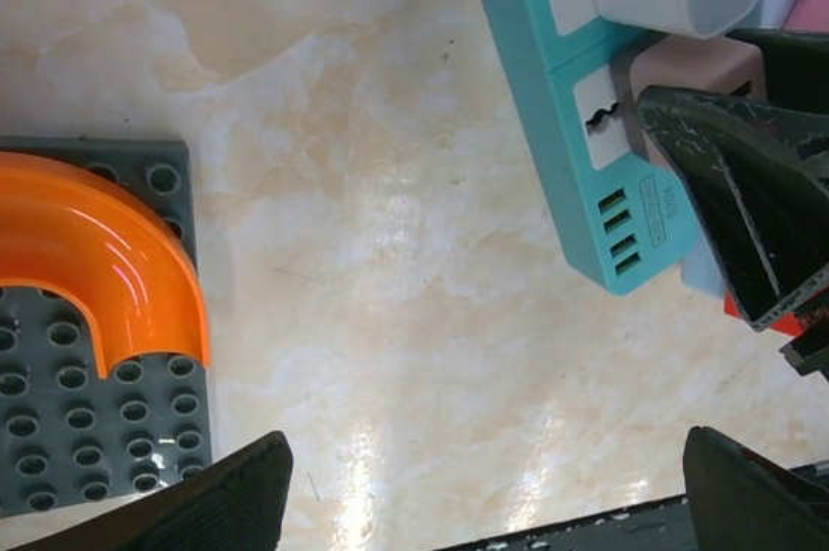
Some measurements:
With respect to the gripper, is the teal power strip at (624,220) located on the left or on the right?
right
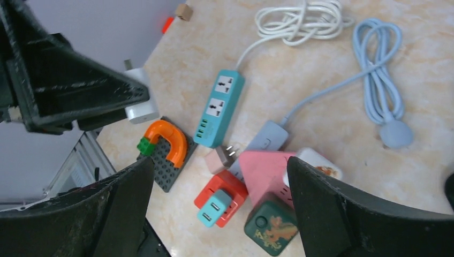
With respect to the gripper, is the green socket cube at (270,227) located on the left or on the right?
right
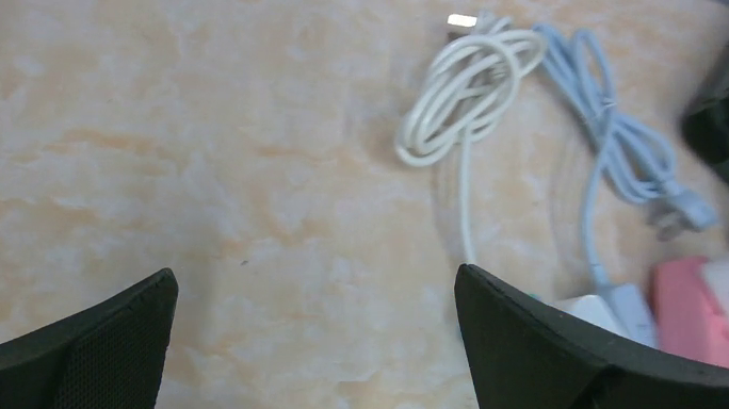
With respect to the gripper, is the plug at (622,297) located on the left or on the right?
right
